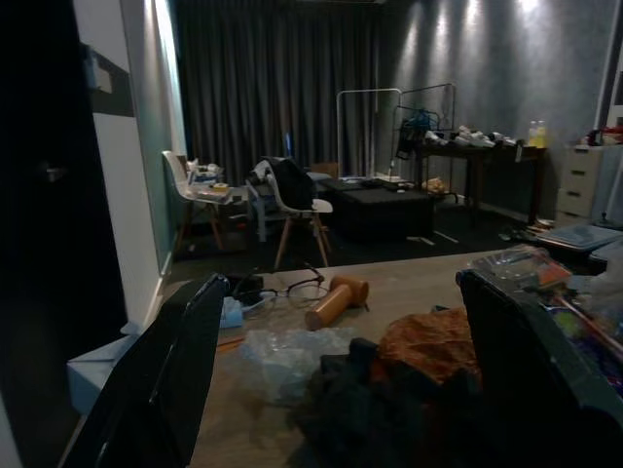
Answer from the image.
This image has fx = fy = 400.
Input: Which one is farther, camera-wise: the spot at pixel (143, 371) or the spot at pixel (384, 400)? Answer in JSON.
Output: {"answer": "spot at pixel (384, 400)"}
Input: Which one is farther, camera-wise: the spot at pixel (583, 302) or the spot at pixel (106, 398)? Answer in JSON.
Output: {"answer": "spot at pixel (583, 302)"}
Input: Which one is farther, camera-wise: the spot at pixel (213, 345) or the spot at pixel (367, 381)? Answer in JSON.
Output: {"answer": "spot at pixel (367, 381)"}
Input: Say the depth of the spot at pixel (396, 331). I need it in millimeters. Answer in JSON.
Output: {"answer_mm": 371}
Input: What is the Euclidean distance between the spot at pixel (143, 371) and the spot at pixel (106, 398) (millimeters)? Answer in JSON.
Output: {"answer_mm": 7}
